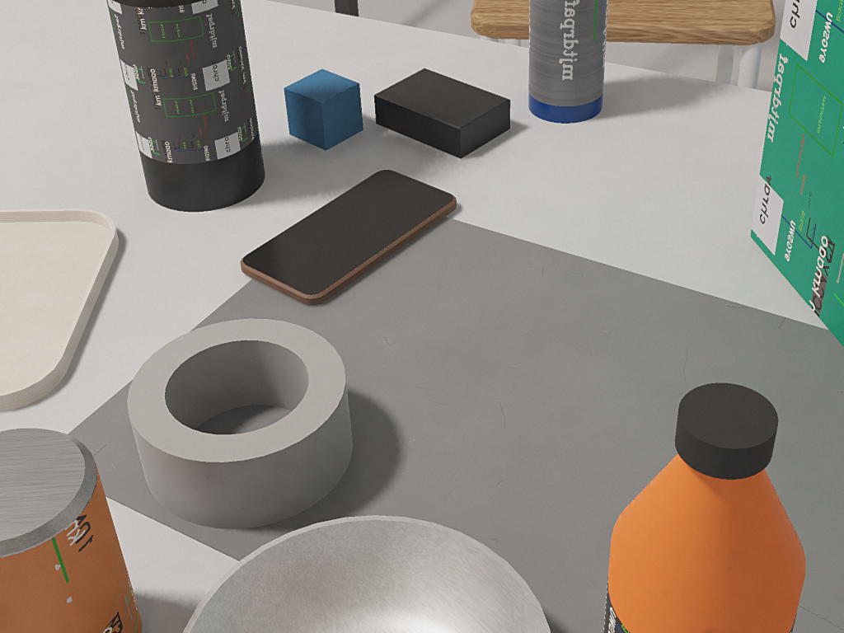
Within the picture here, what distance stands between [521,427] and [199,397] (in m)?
0.181

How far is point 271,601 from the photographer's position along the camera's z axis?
0.548 metres

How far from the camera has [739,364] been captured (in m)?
0.698

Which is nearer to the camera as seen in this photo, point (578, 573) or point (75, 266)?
point (578, 573)

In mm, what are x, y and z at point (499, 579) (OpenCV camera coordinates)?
(35, 118, 536)

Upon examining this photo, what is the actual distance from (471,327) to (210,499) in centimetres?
21.1

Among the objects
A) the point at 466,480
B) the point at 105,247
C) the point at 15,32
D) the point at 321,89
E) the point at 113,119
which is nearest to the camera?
the point at 466,480

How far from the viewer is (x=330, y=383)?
2.057ft

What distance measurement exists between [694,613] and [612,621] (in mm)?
43

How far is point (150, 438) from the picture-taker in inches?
23.61

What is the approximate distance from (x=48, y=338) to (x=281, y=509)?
8.85 inches

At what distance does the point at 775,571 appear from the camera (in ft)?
1.246

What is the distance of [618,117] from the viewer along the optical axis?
943 millimetres

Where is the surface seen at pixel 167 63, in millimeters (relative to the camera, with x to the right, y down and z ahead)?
(-168, -167, 787)

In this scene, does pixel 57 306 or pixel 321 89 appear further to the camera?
pixel 321 89

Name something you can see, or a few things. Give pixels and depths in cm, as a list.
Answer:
- box (443, 112): 90.6 cm
- bottle (709, 529): 37.3 cm

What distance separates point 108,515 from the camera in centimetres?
51.3

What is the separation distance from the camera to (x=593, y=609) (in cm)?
56.3
